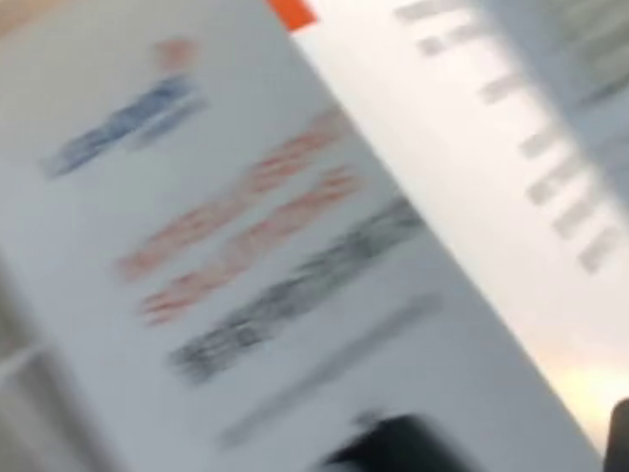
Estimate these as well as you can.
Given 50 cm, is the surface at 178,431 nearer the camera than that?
yes
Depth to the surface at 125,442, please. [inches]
It's 10.6 in away.
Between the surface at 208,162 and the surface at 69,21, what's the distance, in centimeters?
Estimated: 6.1 cm.
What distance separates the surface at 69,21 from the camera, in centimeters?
It's roughly 31.2 cm from the lens.
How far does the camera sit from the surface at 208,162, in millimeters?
I'd estimate 316 mm.
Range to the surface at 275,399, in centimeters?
Estimated at 29.4 cm.
